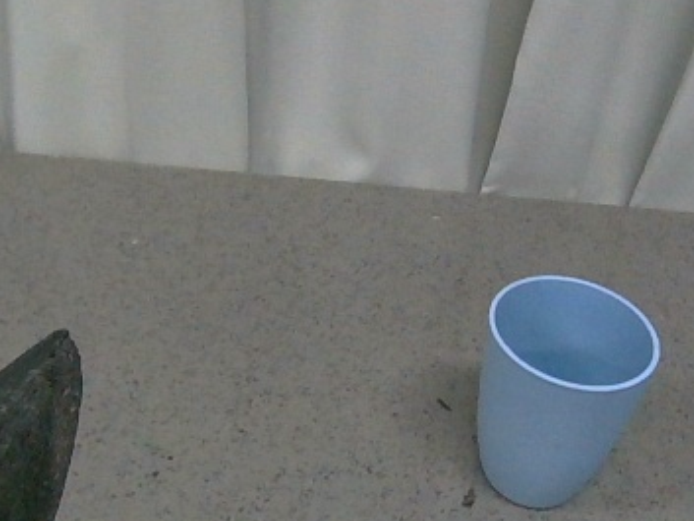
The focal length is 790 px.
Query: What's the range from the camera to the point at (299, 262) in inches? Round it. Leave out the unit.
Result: 22
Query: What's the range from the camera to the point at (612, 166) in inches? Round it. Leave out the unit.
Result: 25
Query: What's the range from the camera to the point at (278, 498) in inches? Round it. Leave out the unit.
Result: 16
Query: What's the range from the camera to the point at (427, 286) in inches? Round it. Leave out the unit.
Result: 22
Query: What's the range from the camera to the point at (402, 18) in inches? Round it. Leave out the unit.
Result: 23
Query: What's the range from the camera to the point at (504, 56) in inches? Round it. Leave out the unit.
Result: 24
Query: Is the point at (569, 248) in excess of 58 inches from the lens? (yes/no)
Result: no
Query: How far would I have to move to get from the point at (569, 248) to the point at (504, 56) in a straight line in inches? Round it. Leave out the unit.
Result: 6
